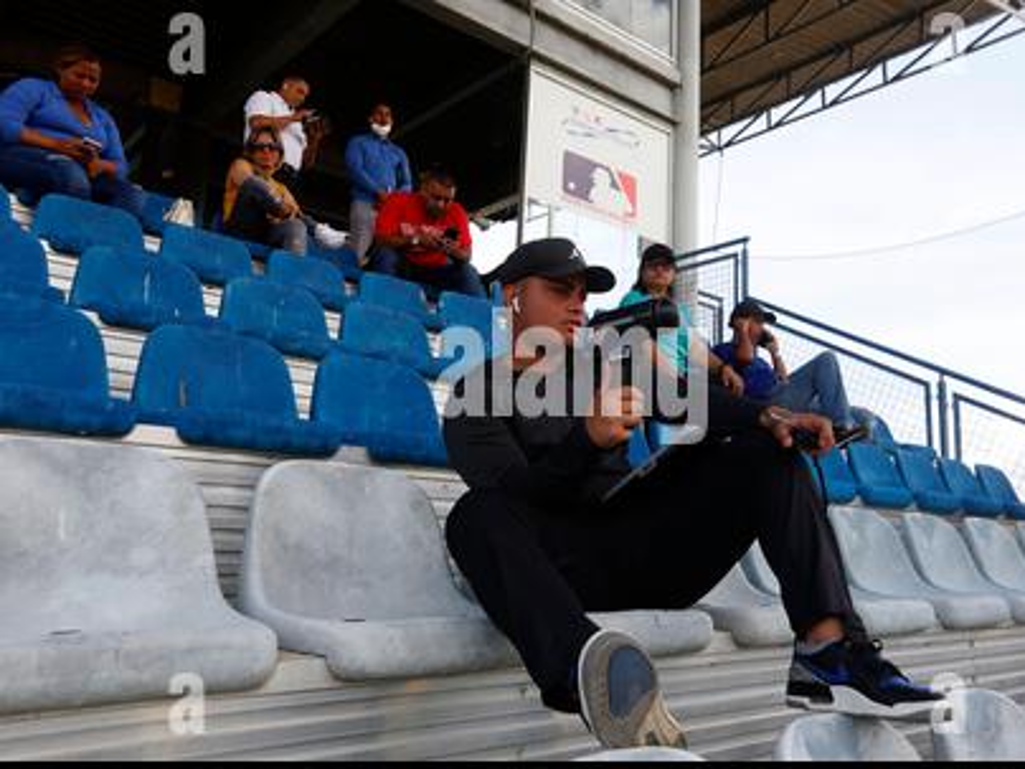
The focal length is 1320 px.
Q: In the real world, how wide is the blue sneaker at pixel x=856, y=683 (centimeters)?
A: 12.0cm.
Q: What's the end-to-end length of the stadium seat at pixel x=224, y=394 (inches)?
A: 18.7in.
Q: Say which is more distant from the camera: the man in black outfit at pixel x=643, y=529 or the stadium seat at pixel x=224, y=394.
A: The stadium seat.
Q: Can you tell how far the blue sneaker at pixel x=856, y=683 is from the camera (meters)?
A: 2.182m.
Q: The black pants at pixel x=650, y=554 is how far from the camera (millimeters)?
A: 2464mm.
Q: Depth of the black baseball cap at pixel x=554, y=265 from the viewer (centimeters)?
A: 260.9cm.
